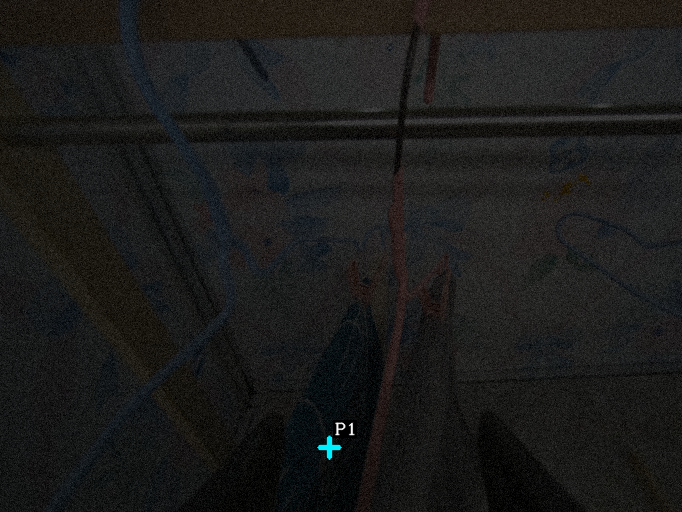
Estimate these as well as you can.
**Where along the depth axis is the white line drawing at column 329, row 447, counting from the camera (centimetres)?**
The z-distance from the camera to the white line drawing at column 329, row 447 is 22.1cm.

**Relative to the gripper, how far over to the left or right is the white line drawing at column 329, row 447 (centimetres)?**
The arm's lateral step to align the jaws with the white line drawing at column 329, row 447 is 4.0cm to the left.

